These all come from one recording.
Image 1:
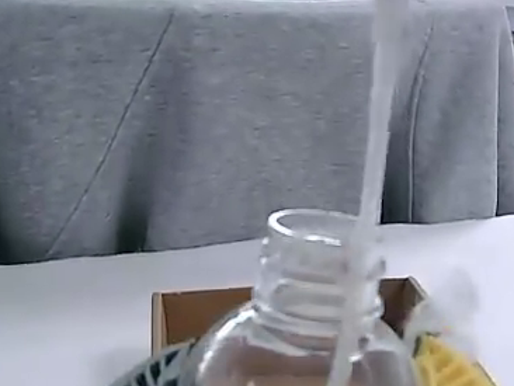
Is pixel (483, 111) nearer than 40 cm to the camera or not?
No.
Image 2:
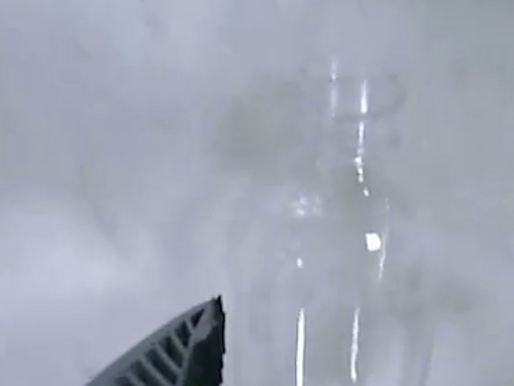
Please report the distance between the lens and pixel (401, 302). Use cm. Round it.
About 15 cm.
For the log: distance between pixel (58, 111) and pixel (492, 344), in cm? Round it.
About 12 cm.
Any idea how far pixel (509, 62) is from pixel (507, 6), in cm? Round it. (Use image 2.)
About 1 cm.
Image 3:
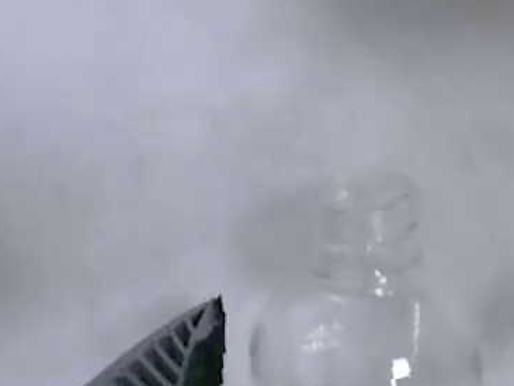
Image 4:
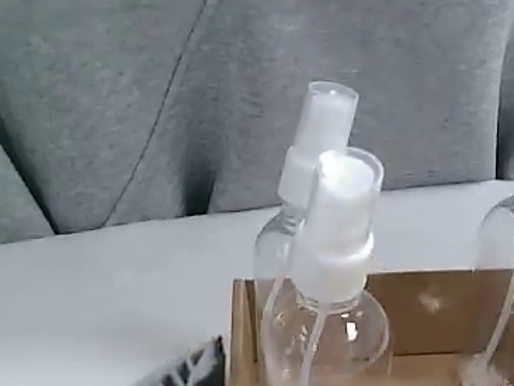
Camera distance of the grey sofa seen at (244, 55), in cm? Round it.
About 41 cm.
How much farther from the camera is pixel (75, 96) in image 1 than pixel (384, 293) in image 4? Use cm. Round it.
15 cm.
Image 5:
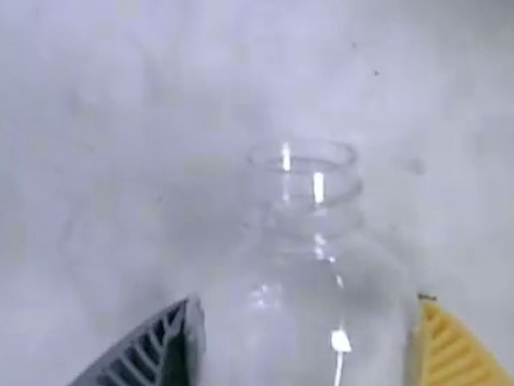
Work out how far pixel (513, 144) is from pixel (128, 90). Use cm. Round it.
About 8 cm.
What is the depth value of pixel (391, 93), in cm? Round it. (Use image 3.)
About 12 cm.
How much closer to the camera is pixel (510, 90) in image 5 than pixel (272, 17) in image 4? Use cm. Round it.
28 cm.
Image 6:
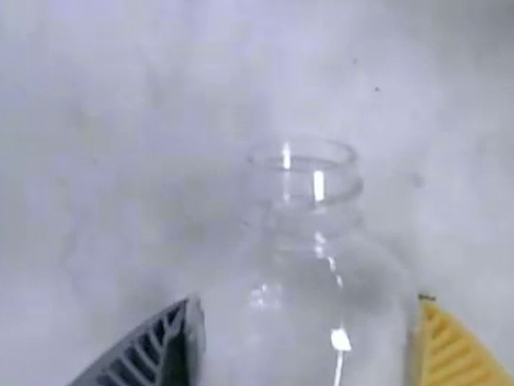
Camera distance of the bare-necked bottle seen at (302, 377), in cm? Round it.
About 13 cm.
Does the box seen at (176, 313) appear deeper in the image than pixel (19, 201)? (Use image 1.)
No.
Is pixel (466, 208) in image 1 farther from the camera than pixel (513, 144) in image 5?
Yes.
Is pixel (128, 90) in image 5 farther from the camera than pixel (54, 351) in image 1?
No.
